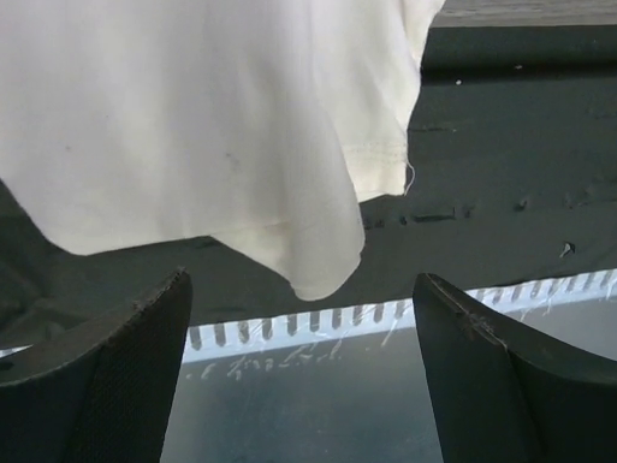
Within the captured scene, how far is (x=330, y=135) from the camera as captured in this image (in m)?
0.169

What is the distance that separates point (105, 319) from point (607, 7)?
0.198 meters

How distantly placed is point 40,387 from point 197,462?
0.232 metres

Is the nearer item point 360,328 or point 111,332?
point 111,332

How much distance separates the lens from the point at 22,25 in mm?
138

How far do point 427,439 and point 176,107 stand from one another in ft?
0.867

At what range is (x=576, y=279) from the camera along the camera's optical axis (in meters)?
0.251

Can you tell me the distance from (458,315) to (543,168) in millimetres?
126

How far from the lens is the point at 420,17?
15.8cm

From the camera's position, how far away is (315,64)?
158 millimetres

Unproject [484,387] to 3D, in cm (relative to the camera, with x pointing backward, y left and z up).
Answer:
(-9.3, -3.5, -3.1)

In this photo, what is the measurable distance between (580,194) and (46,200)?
22.5 cm

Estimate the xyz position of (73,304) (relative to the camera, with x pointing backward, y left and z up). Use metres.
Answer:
(-0.194, 0.096, -0.030)

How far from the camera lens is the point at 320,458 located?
29.5 centimetres

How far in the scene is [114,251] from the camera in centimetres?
18.4

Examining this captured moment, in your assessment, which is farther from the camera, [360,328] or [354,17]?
[360,328]

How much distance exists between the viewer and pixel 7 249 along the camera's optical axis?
17.5cm

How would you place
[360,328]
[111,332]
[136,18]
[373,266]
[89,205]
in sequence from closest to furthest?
1. [111,332]
2. [136,18]
3. [89,205]
4. [373,266]
5. [360,328]

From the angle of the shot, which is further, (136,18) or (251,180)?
(251,180)

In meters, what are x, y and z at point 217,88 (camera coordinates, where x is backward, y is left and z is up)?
(-0.157, 0.030, 0.047)

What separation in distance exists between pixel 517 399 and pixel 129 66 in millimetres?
142

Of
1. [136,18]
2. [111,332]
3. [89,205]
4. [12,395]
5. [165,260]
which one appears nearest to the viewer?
[12,395]

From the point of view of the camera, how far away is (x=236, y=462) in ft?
0.912
